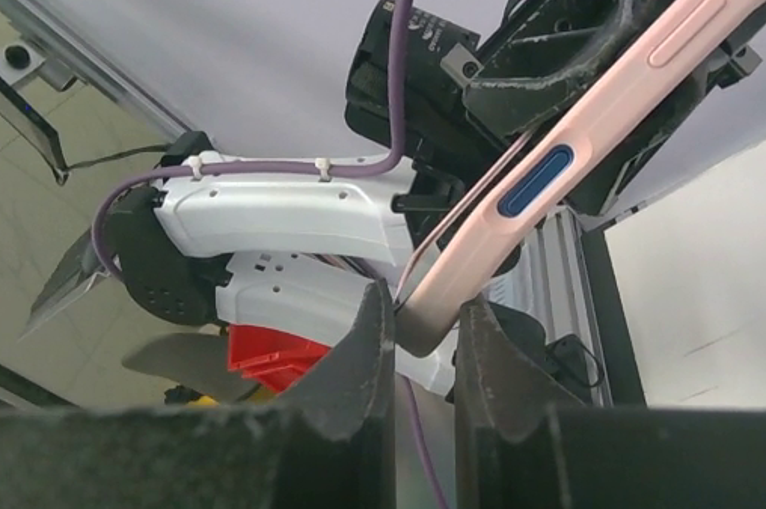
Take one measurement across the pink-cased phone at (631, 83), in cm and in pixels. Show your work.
Real size ≈ 1.2 cm
Endpoints: (613, 65), (655, 106)
Apparent size = √((655 - 613)² + (106 - 65)²) = 59 px
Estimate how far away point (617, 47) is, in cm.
12.8
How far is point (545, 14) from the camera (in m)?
0.194
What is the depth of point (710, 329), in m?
0.498
